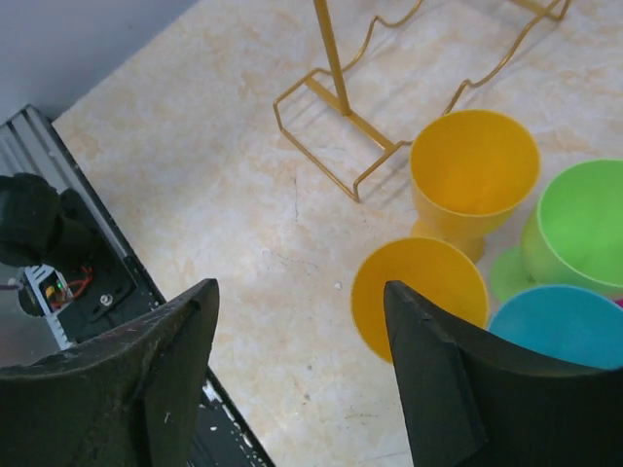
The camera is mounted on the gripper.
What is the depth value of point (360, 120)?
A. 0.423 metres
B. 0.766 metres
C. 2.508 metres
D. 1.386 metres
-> A
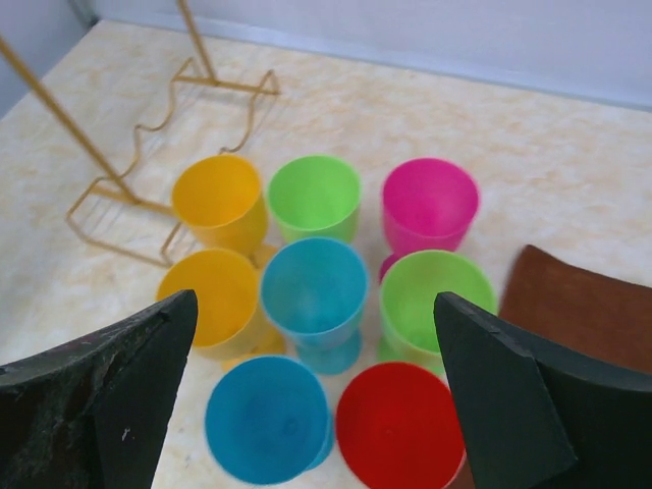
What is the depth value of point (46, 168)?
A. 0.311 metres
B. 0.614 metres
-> B
